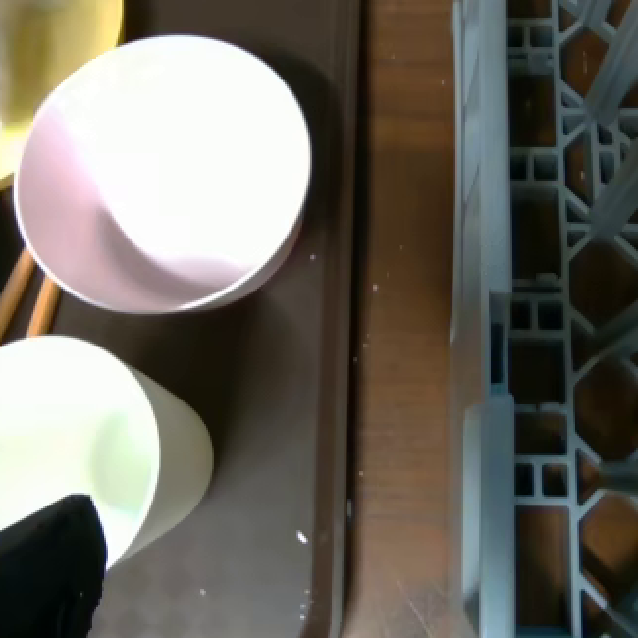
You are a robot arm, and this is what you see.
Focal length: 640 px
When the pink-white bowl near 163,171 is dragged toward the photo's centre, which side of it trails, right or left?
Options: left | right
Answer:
left
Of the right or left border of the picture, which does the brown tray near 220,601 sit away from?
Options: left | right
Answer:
right
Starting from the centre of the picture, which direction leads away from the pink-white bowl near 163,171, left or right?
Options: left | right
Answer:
right
